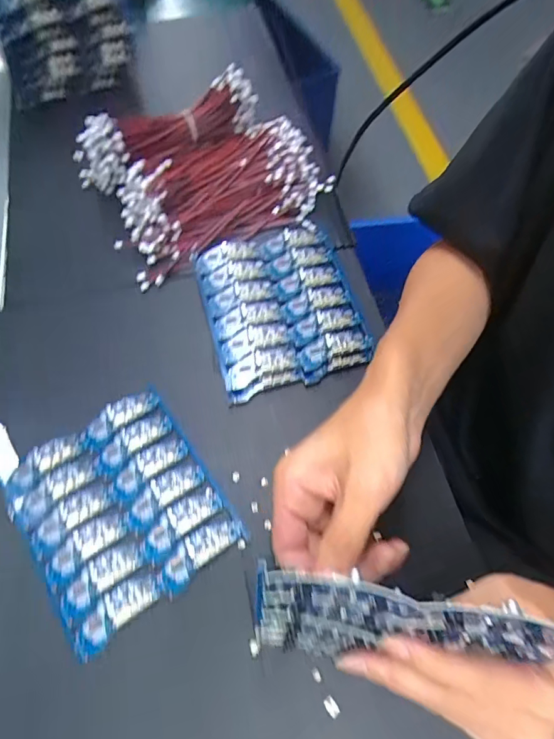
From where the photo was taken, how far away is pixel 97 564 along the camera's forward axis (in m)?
0.33

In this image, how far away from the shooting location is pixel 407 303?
13.38 inches

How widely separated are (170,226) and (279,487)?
1.051 feet

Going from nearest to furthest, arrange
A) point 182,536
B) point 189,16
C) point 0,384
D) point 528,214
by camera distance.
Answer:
point 528,214
point 182,536
point 0,384
point 189,16

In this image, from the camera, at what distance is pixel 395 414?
0.25 metres

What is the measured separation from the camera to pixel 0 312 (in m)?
0.44

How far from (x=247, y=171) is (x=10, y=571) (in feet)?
1.41

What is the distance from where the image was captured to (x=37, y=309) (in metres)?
0.45

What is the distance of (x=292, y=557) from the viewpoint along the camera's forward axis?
0.24m

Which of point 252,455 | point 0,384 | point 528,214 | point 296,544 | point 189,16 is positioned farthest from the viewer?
point 189,16

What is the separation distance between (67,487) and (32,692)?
0.14m

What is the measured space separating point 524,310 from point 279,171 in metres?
0.29

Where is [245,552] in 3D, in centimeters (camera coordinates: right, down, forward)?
(-2.3, 13.8, 34.3)

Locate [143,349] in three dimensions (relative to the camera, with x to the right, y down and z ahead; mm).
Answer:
(-139, -21, 474)

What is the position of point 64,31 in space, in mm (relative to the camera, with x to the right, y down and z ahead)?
(-232, -368, 496)

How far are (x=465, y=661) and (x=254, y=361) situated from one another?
0.26 meters

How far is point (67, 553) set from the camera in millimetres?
334

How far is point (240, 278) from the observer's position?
43.9 cm

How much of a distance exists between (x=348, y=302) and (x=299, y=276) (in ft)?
0.18

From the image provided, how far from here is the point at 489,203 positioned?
1.085 feet

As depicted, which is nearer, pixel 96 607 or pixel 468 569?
pixel 96 607

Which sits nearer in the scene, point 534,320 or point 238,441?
point 534,320

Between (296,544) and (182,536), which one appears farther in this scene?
(182,536)
